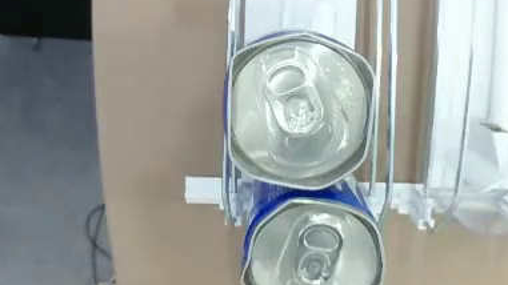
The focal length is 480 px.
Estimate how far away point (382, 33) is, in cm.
27.6
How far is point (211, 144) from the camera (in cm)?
29.7
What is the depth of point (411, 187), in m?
0.30
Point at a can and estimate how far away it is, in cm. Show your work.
Location: (314, 248)
Endpoints: (243, 260), (383, 252)
Apparent span = sqrt((383 - 243)**2 + (260 - 252)**2) = 140 px
Real span ~ 4.9 cm
Distance from the camera = focal length * real span / apparent span = 480 * 4.9 / 140 = 16.8 cm
